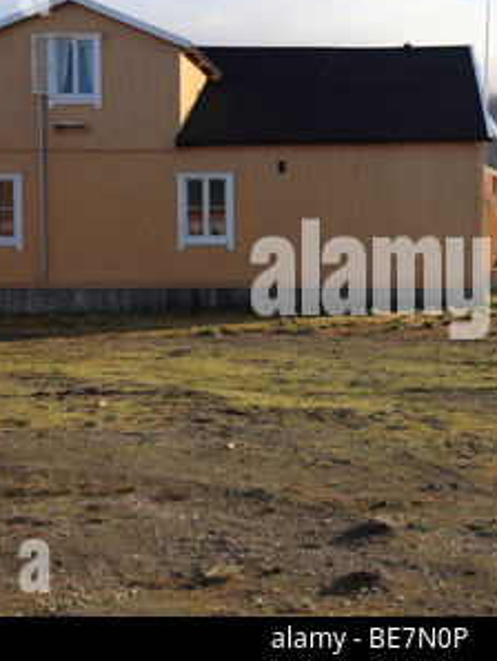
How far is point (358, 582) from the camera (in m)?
4.867
